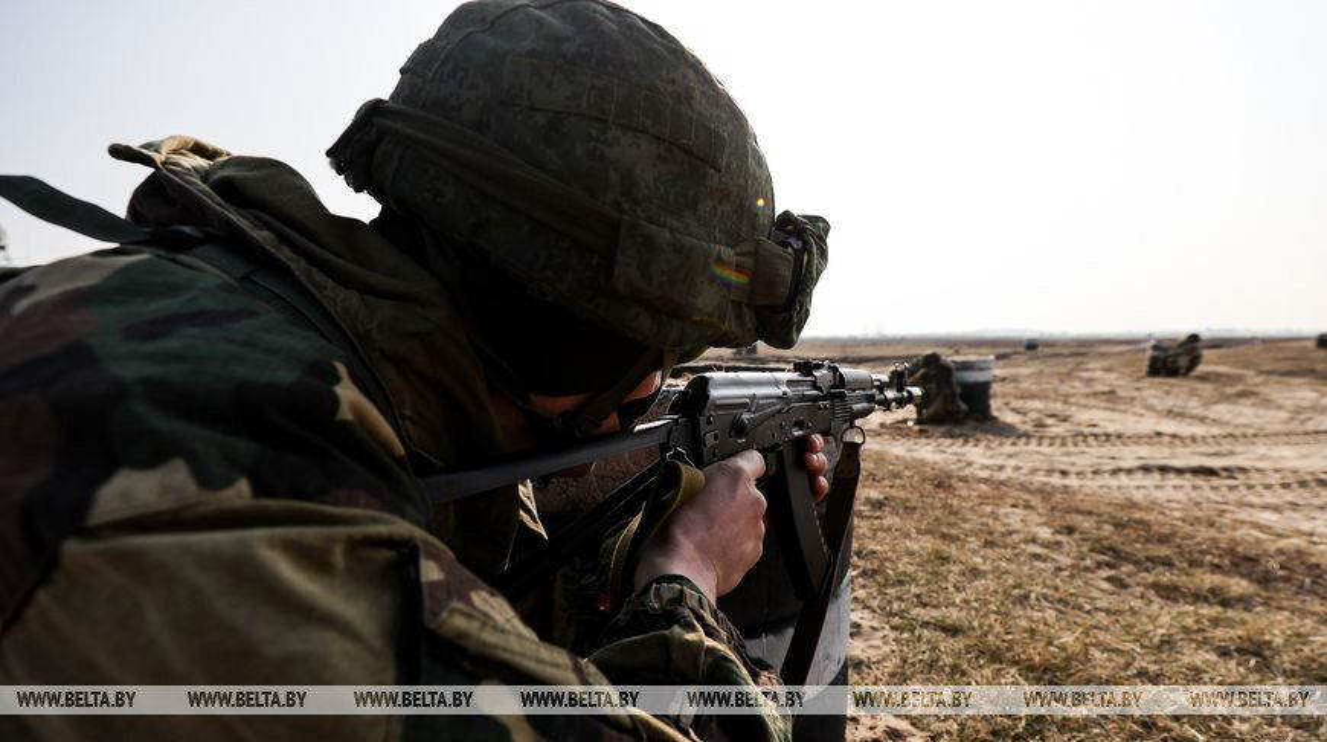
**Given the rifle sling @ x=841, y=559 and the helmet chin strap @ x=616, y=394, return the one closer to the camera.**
the helmet chin strap

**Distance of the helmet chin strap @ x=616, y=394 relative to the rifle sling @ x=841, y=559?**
39.5 cm

